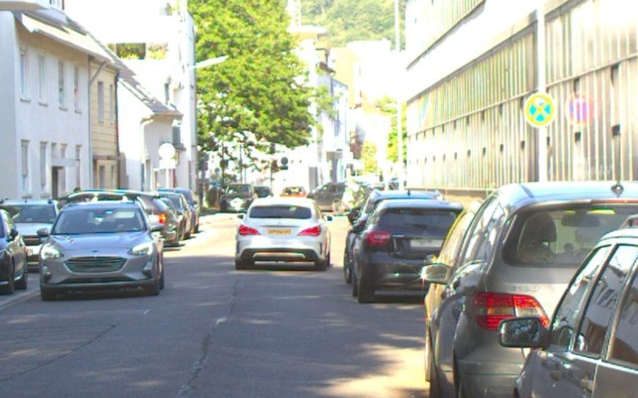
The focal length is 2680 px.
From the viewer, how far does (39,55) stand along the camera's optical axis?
75319 mm

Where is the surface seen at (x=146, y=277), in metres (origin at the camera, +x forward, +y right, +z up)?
(40.13, -2.58, -1.17)

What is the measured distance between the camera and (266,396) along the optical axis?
1955 centimetres

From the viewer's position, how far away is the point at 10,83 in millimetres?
69575

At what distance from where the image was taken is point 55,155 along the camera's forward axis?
78.2 metres

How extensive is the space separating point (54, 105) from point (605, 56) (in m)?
35.7

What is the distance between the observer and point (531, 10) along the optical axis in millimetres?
62450

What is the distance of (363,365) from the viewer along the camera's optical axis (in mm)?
23391

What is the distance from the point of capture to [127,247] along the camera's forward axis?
131 feet

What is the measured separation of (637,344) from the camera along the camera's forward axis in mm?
9469

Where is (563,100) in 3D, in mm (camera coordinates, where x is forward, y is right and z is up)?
(48064, 4335, 1738)

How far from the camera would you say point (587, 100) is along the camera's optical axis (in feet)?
156

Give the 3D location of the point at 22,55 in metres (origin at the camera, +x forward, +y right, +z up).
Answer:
(75.27, -8.34, 4.04)
